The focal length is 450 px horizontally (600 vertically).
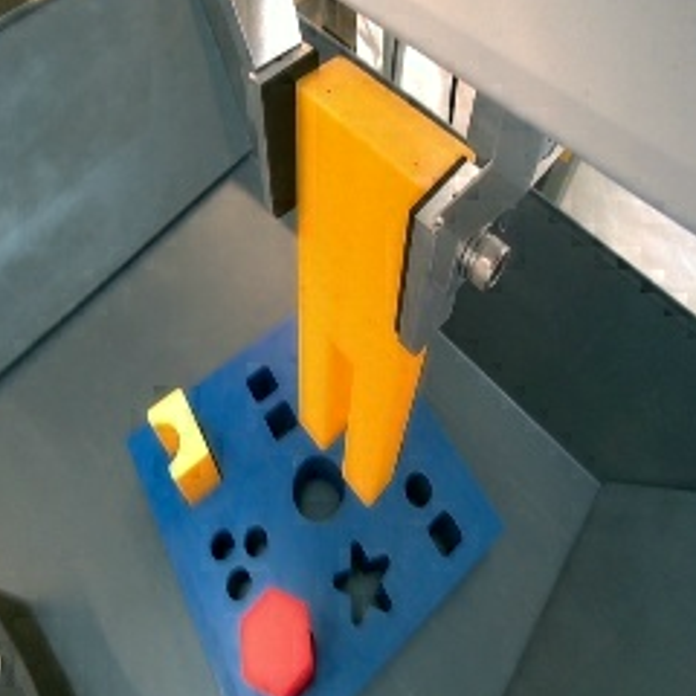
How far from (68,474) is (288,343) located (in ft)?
0.750

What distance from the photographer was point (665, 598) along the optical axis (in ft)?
1.135

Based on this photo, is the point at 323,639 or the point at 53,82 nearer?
the point at 323,639

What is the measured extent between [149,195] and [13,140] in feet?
0.443

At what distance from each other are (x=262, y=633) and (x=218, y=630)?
11.0cm

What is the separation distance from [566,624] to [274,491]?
0.829 feet

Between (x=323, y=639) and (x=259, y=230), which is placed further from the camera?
(x=259, y=230)

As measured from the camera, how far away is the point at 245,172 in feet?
1.898

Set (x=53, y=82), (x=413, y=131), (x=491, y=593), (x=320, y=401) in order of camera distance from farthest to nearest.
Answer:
(x=53, y=82) → (x=491, y=593) → (x=320, y=401) → (x=413, y=131)

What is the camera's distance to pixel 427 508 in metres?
0.374

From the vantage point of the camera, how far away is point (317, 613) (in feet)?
1.110

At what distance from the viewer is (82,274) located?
0.482 meters

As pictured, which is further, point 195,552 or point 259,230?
point 259,230

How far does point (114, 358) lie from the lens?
466mm

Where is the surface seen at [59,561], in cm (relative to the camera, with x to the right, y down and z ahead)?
(-25.4, 14.1, 38.7)

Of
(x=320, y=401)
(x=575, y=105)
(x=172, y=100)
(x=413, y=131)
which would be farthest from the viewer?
(x=172, y=100)

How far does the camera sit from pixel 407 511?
1.219ft

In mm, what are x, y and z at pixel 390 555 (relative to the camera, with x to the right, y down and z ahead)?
(33, 122, 358)

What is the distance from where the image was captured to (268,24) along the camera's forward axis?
0.405 ft

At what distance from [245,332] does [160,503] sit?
16.9 centimetres

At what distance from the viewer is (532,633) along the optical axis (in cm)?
38.7

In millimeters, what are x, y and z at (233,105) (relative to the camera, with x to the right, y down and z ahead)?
(-148, -235, 573)

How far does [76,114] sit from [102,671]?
1.364 feet
